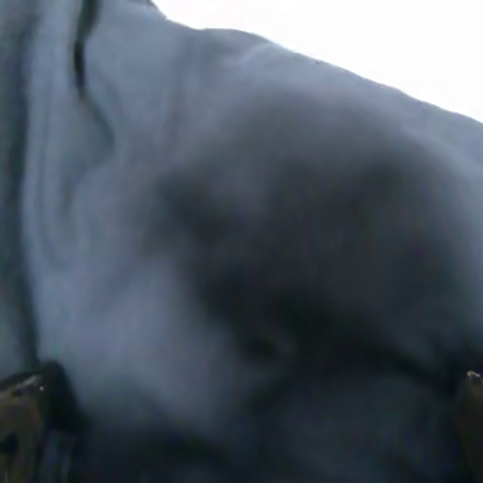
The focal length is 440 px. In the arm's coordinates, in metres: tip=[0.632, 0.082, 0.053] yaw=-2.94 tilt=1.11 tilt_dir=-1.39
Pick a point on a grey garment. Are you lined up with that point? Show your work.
Grey garment: at (141, 203)
Spot straight below the gripper: (249, 395)
Offset right in the image ≈ -0.026 m
Offset up in the image ≈ 0.034 m
Image right, in the arm's axes = (cos(yaw), sin(yaw)) = (cos(-2.94), sin(-2.94)) = (-0.980, -0.200)
Image up, in the arm's axes = (-sin(yaw), cos(yaw)) = (0.200, -0.980)
Move = offset right · image right + offset up · image up = -0.026 · (-0.980, -0.200) + 0.034 · (0.200, -0.980) = (0.032, -0.028) m
Target = tip + move = (0.632, 0.082) + (0.032, -0.028) = (0.664, 0.054) m
Distance to move = √(0.032² + (-0.028)²) = 0.043 m
Lined up (within 0.02 m)? 0.043 ≥ 0.02, so no
